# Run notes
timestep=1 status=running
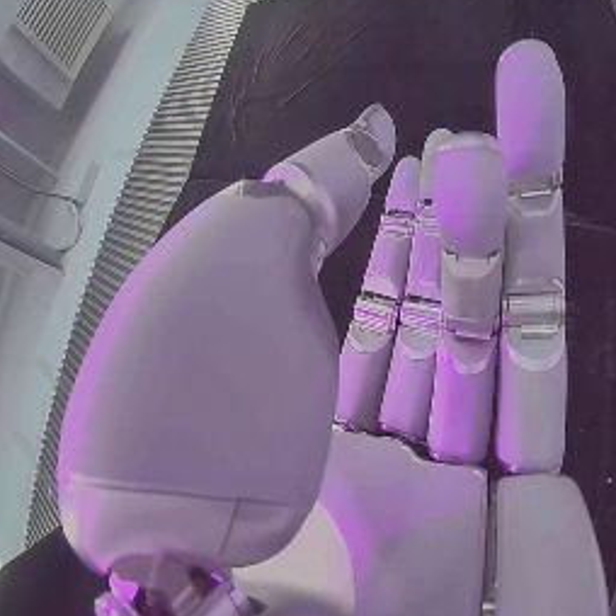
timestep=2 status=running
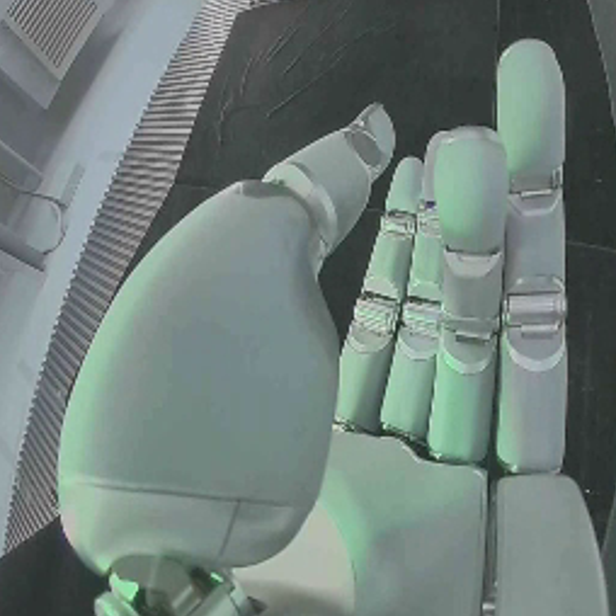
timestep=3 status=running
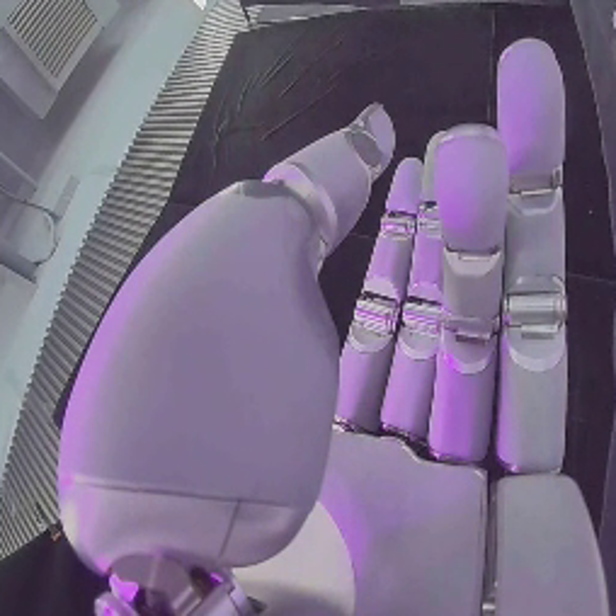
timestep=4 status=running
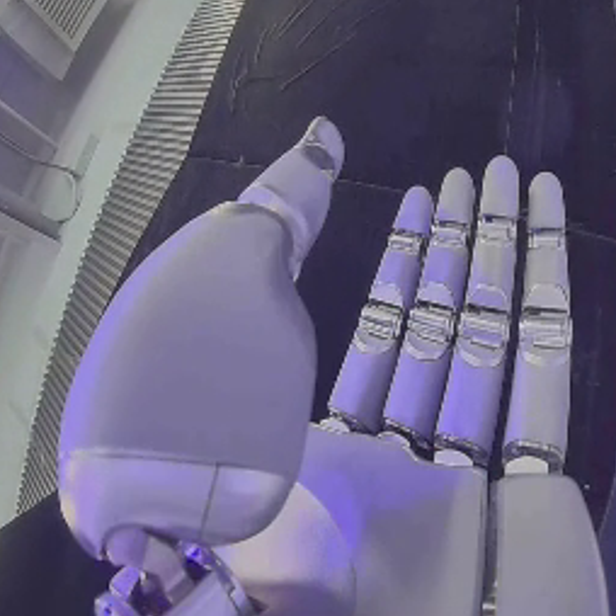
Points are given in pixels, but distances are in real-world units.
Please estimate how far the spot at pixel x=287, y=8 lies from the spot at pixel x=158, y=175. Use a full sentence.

The spot at pixel x=287, y=8 and the spot at pixel x=158, y=175 sit about 742 mm from each other.

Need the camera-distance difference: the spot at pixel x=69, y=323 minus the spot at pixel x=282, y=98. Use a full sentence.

From the viewpoint, the spot at pixel x=69, y=323 is farther than the spot at pixel x=282, y=98 by approximately 267 mm.

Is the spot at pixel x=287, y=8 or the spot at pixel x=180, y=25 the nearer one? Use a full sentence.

In this photo, of the spot at pixel x=287, y=8 and the spot at pixel x=180, y=25, the one closer to the camera is the spot at pixel x=287, y=8.

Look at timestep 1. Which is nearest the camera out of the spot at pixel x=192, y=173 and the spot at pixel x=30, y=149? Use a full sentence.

Between the spot at pixel x=30, y=149 and the spot at pixel x=192, y=173, the nearer to the camera turns out to be the spot at pixel x=192, y=173.

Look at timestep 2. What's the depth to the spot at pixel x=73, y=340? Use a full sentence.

From where the picture was taken, the spot at pixel x=73, y=340 is about 1154 mm away.

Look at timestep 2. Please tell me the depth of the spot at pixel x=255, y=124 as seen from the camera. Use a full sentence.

From the look of it, the spot at pixel x=255, y=124 is 1017 mm from the camera.

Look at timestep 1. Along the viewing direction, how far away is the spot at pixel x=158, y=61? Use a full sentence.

The spot at pixel x=158, y=61 lies at roughly 1431 mm from the camera.

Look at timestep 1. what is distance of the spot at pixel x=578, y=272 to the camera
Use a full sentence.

The spot at pixel x=578, y=272 appears at a camera distance of 610 mm.

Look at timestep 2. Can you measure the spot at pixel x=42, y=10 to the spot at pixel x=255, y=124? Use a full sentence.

The estimated distance from the spot at pixel x=255, y=124 to the spot at pixel x=42, y=10 is 1427 mm.

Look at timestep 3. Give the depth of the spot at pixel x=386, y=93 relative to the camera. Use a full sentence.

In camera coordinates, the spot at pixel x=386, y=93 has a depth of 865 mm.

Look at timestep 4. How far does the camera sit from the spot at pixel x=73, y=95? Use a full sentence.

Seen from the camera, the spot at pixel x=73, y=95 lies at a depth of 1443 mm.

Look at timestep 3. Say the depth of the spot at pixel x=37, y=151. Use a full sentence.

From where the picture was taken, the spot at pixel x=37, y=151 is about 1400 mm away.

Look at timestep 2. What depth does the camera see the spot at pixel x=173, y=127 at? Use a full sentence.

The depth at the spot at pixel x=173, y=127 is 1270 mm.

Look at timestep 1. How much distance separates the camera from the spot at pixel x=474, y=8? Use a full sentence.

The estimated depth of the spot at pixel x=474, y=8 from the camera is 707 mm.

